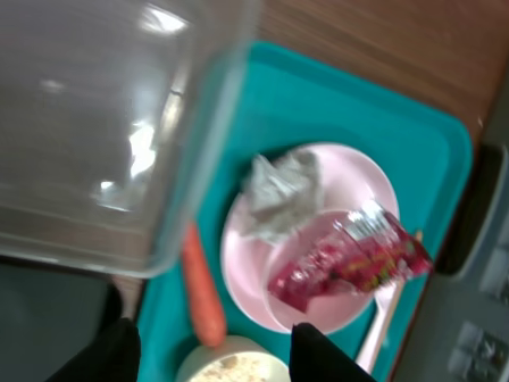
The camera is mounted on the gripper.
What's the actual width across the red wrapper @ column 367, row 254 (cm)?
roughly 6.2 cm
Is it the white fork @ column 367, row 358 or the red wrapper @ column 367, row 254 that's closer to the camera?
the red wrapper
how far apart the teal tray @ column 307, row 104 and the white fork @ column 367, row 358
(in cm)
roughly 30.2 cm
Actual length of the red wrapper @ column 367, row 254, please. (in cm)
roughly 12.3 cm
